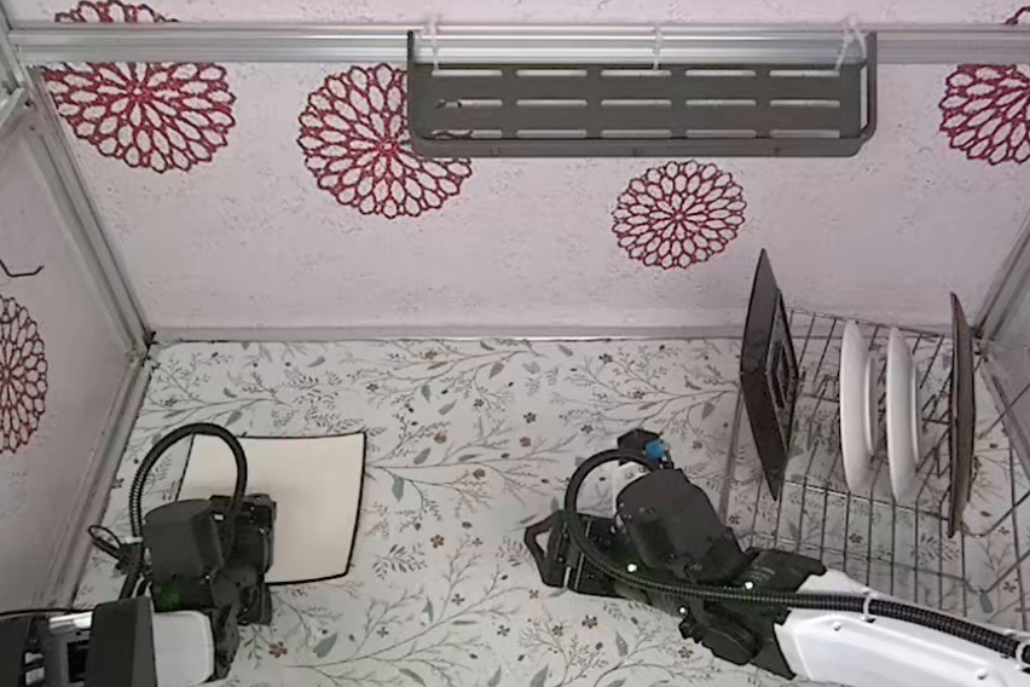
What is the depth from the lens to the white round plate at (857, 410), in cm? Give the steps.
Actual span ~ 17.9 cm
Opposite edges: (857, 329), (857, 491)
Apparent span = 491 - 329 = 162 px
Focal length ~ 900 px
Distance from the camera = focal length * actual span / apparent span = 900 * 17.9 / 162 = 99.4 cm
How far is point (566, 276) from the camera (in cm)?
122.0
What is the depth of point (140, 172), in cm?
106.9
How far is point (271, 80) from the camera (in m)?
0.99
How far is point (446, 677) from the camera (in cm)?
93.0
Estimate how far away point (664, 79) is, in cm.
95.4
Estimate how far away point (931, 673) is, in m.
0.53
